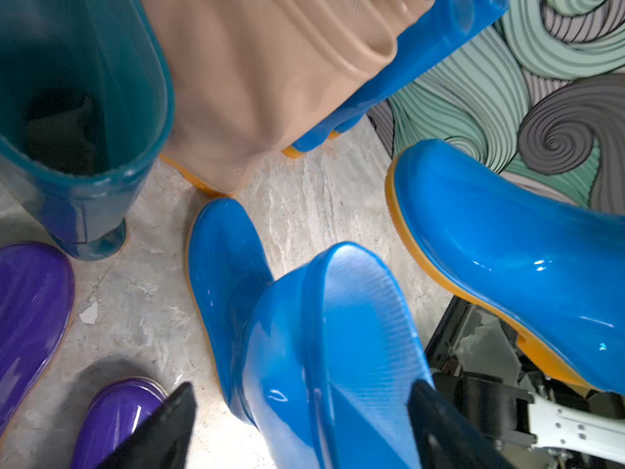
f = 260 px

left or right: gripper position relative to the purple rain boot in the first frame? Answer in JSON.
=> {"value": "right"}
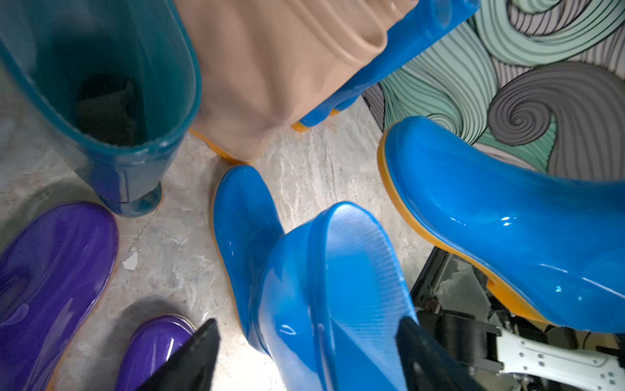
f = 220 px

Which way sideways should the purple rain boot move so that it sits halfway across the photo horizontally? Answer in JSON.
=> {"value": "right"}
